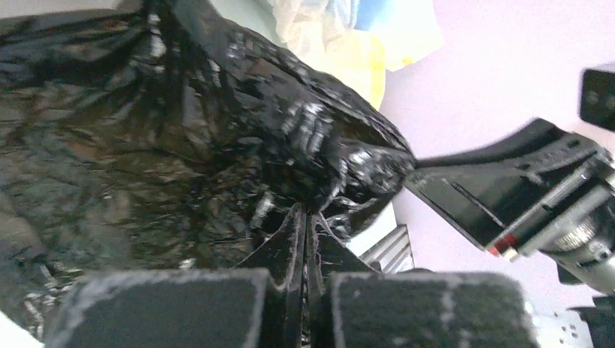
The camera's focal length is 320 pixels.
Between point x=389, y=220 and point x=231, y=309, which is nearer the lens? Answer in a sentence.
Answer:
That would be point x=231, y=309.
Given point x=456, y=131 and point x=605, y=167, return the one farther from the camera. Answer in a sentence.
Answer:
Point x=456, y=131, it's more distant.
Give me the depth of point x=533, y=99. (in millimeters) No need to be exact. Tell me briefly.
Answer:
623 mm from the camera.
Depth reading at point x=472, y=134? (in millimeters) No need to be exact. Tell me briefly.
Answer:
685 mm, roughly.
